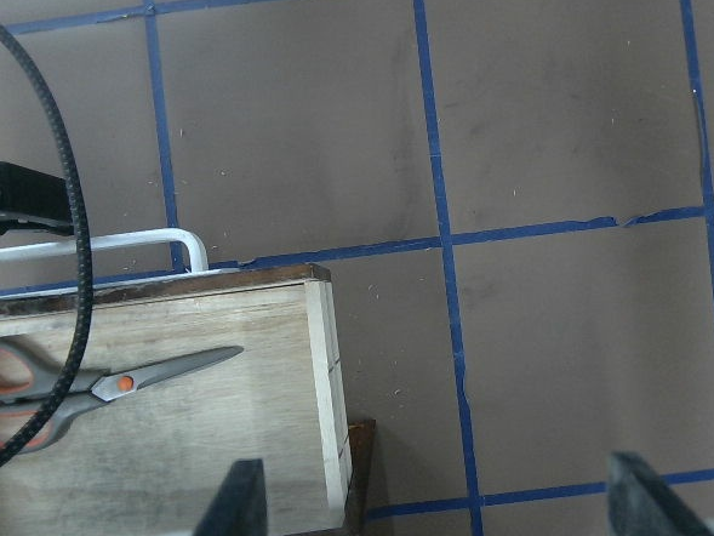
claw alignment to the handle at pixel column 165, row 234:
157 millimeters left, 57 millimeters up
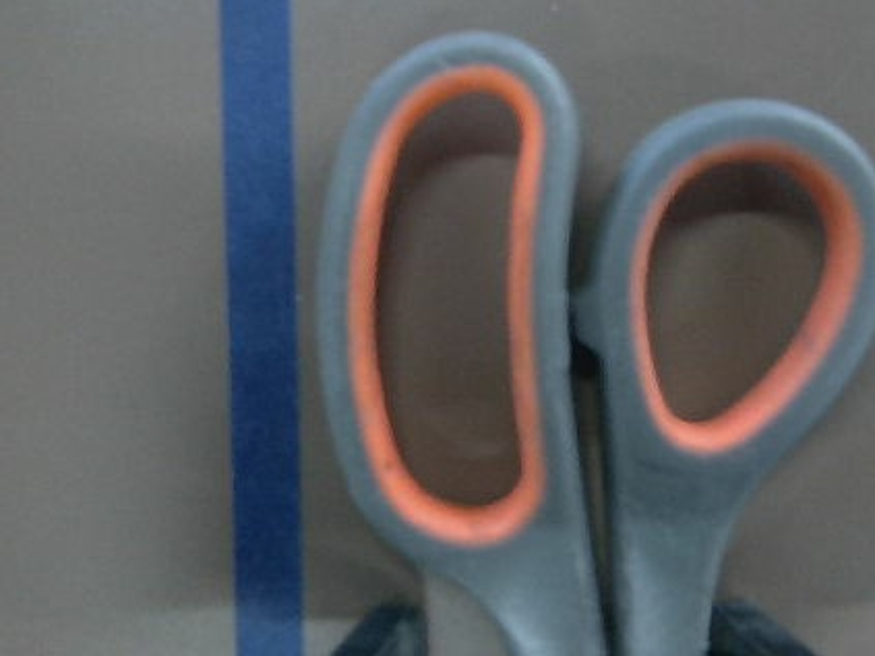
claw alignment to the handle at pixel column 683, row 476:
16 millimeters right, 35 millimeters up
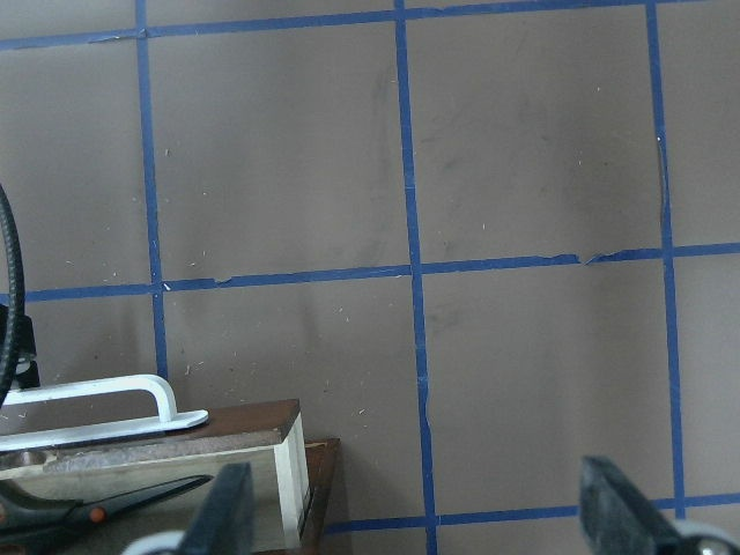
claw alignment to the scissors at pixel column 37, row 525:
220 millimeters left, 111 millimeters down
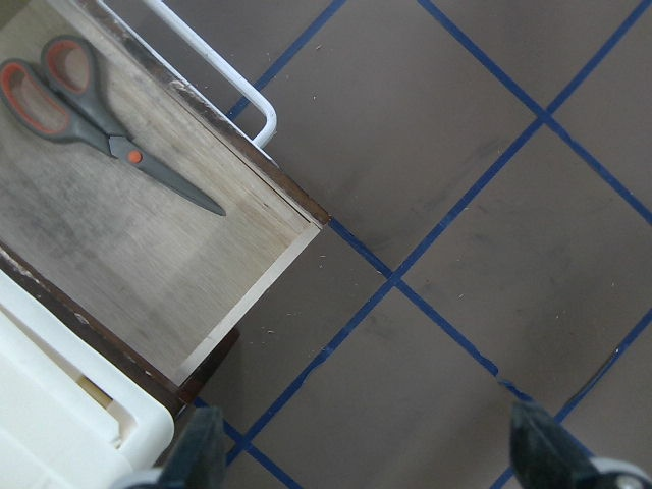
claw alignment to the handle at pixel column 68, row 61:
217 millimeters left, 180 millimeters up
